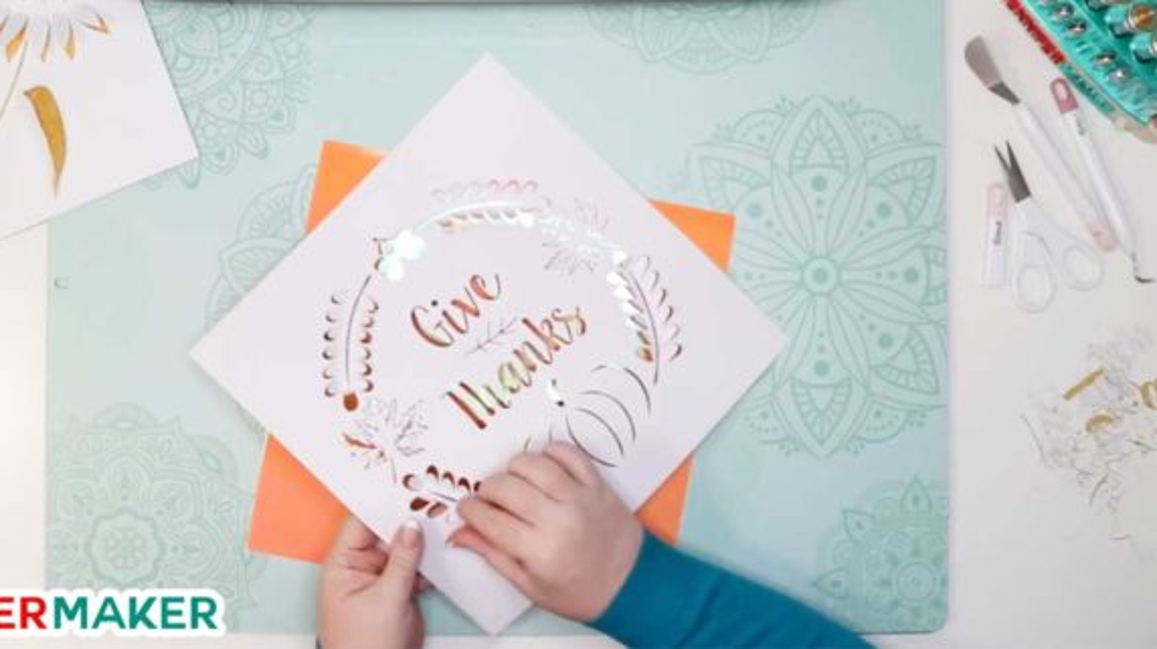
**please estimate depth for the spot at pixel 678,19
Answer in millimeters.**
approx. 1047 mm

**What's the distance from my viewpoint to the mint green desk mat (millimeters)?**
approx. 1047 mm

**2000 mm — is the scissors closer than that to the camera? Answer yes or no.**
yes

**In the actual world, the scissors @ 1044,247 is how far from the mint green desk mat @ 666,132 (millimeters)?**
approx. 270 mm

